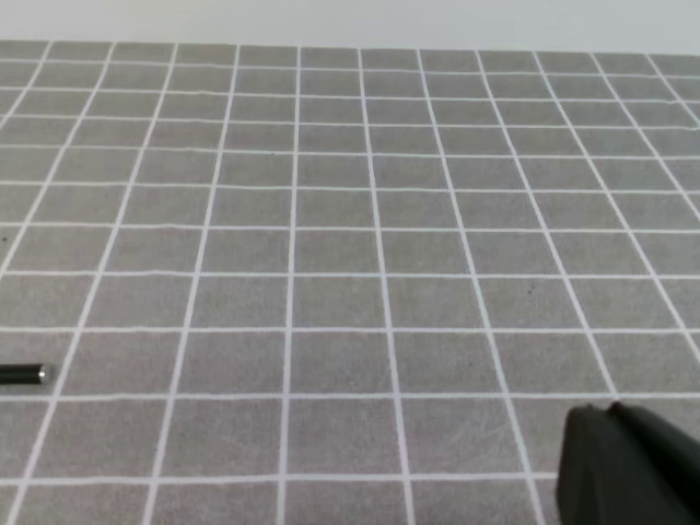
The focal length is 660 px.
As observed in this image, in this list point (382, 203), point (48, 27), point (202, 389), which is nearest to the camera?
point (202, 389)

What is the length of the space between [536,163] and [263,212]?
214 mm

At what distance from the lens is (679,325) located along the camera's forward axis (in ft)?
1.24

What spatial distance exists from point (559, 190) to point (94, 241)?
31.4 centimetres

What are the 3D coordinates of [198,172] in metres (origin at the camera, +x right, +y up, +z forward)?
(-0.096, 0.075, 0.456)

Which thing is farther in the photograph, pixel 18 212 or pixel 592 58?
pixel 592 58

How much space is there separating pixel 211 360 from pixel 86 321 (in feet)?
0.23

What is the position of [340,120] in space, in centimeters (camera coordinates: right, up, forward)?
(0.1, 12.7, 52.7)

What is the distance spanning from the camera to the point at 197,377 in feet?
1.06

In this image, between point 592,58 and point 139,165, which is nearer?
point 139,165

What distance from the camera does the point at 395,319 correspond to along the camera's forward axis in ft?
1.20

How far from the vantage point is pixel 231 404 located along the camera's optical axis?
12.31 inches

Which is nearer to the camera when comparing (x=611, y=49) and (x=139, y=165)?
(x=139, y=165)

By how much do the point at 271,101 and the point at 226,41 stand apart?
0.11 meters

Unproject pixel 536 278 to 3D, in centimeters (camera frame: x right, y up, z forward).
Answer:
(11.9, 0.2, 40.1)

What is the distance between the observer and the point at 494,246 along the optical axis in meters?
0.42

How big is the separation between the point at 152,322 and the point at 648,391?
0.841ft

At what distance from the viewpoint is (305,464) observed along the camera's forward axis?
0.29 metres

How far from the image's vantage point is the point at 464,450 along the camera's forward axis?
0.997ft

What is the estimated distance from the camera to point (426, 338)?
1.166 feet

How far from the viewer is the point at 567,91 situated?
595 millimetres

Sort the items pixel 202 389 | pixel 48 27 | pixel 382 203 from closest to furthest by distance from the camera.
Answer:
pixel 202 389
pixel 382 203
pixel 48 27

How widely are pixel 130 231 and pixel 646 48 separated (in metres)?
0.53
